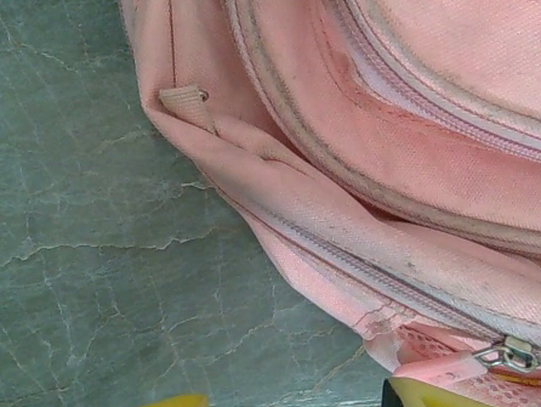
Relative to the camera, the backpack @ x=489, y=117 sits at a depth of 11.5 cm.
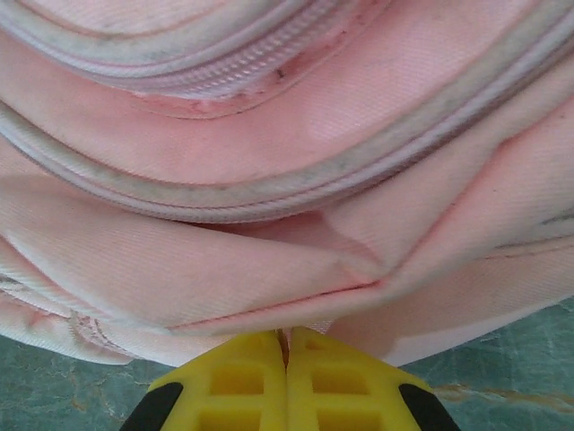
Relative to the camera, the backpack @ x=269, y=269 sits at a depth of 6.6 cm.
